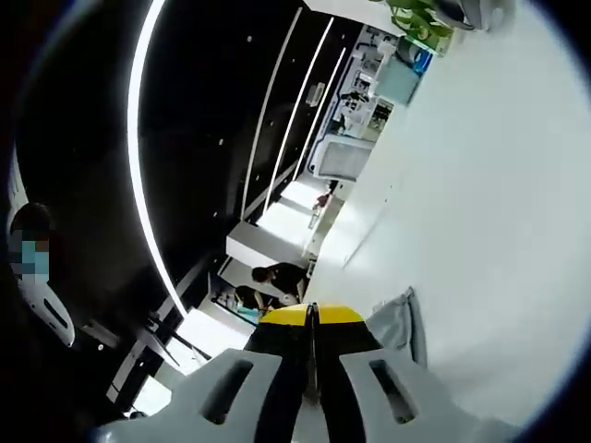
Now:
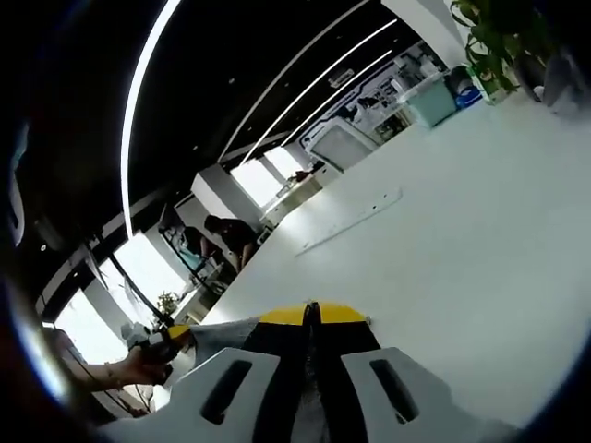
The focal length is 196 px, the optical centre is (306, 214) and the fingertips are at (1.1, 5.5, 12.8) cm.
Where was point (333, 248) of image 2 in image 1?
[367, 253]
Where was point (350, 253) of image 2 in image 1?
[382, 253]
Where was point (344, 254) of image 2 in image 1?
[378, 255]
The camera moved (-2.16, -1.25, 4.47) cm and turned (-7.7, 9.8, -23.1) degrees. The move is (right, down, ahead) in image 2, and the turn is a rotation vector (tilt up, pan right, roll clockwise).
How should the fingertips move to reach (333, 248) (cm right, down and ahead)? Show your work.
Match in image 1: (367, 253)
Lens distortion: too large to triangulate
Depth ≈ 35.9 cm
Right of the camera ≈ 5.1 cm
Down from the camera ≈ 6.3 cm
Offset = (right, down, depth) - fingertips = (5.1, 6.3, 35.9) - (1.1, 5.5, 12.8) = (4.0, 0.8, 23.1) cm
If I closed now, would that point be between the fingertips? no
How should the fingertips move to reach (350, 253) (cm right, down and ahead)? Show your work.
Match in image 1: (382, 253)
Lens distortion: too large to triangulate
Depth ≈ 30.1 cm
Right of the camera ≈ 7.0 cm
Down from the camera ≈ 6.1 cm
Offset = (right, down, depth) - fingertips = (7.0, 6.1, 30.1) - (1.1, 5.5, 12.8) = (5.9, 0.6, 17.3) cm
If I closed now, would that point be between the fingertips? no
